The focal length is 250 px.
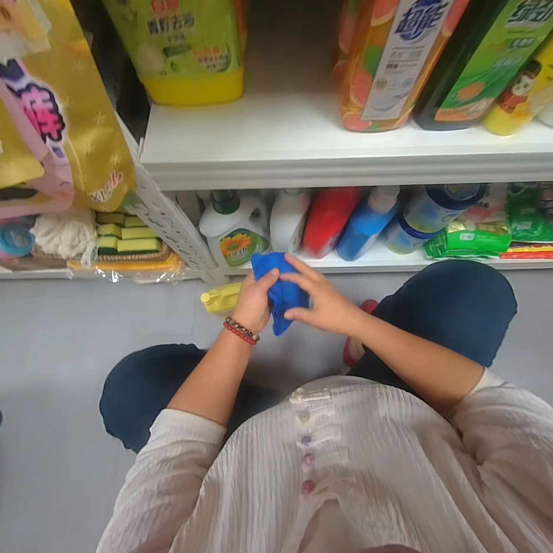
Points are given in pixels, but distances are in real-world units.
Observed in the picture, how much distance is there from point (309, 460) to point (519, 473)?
168 mm

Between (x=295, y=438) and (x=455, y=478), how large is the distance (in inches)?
6.06

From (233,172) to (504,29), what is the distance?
358 mm

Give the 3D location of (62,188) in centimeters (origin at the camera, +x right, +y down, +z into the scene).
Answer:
(-21.7, -8.9, 25.1)

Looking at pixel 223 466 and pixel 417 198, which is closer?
pixel 223 466

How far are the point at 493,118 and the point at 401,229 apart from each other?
353 mm

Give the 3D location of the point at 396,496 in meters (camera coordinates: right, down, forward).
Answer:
(0.097, 0.178, 0.200)

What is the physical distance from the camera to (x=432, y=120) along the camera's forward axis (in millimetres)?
336

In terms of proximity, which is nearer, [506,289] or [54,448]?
[506,289]

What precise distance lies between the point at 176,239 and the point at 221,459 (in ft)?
1.46

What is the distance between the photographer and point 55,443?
2.714 feet

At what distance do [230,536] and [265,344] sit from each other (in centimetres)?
62.3

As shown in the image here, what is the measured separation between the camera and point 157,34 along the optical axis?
29.2cm

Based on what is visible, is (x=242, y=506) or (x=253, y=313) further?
(x=253, y=313)

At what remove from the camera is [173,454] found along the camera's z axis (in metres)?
0.32

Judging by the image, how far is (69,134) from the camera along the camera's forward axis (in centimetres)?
21.9

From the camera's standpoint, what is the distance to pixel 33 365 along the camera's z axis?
86.4 centimetres

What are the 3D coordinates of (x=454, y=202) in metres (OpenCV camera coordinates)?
(0.375, -0.155, 0.522)

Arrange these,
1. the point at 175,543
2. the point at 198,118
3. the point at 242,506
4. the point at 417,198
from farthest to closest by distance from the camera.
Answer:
the point at 417,198
the point at 198,118
the point at 242,506
the point at 175,543

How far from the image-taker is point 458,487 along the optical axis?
0.18m

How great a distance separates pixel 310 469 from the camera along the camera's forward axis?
0.822 feet

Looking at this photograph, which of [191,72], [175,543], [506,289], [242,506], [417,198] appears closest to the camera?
[175,543]

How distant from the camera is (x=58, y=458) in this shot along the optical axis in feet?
2.67
